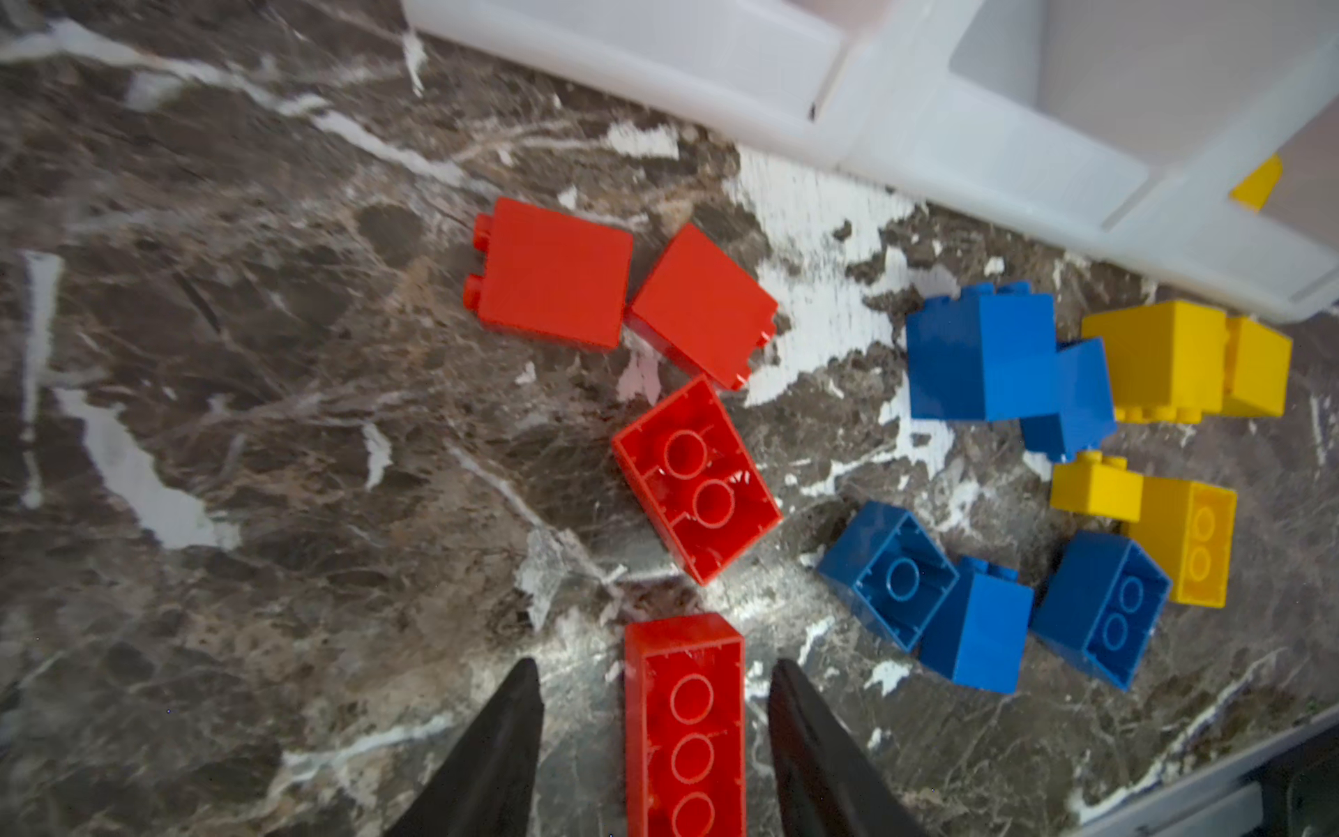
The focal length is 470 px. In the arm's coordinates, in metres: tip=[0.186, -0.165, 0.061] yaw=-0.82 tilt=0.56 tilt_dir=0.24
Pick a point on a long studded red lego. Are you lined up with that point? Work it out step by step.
Long studded red lego: pixel (681, 455)
Spot straight below the gripper: (595, 593)
Error right in the picture ≈ 0.021 m
Error up in the picture ≈ 0.042 m
Picture right, in the arm's axes = (cos(yaw), sin(yaw)) = (cos(-0.82), sin(-0.82)) = (0.682, -0.731)
Picture up, in the arm's axes = (-sin(yaw), cos(yaw)) = (0.731, 0.682)
Move = error right × picture right + error up × picture up = 0.021 × (0.682, -0.731) + 0.042 × (0.731, 0.682) = (0.045, 0.013) m
Goal = tip + move = (0.186, -0.165) + (0.045, 0.013) = (0.231, -0.152) m
Length of the move = √(0.045² + 0.013²) = 0.047 m
Lined up (within 0.02 m)? 0.047 ≥ 0.02, so no
